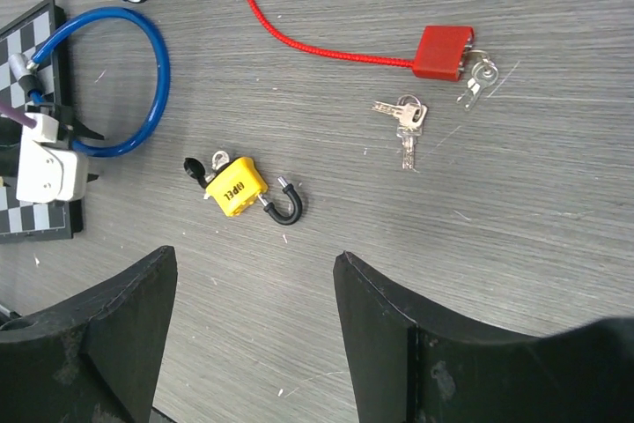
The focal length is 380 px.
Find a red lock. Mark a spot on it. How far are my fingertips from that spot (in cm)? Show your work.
Where the fingertips would meet: pixel (254, 255), depth ≈ 14.9 cm
Red lock: pixel (446, 43), depth ≈ 25.6 cm
Ahead = object depth - fingertip depth = 25.6 - 14.9 = 10.7 cm
Right of the fingertips ≈ 12.7 cm
Down from the fingertips ≈ -13.1 cm
Straight-line distance = √(ahead² + right² + down²) = √(10.7² + 12.7² + (-13.1)²) = 21.2 cm
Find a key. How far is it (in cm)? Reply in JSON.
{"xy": [484, 74], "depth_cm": 26.0}
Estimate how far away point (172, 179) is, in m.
0.42
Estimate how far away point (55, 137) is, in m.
0.32
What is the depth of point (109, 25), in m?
0.46
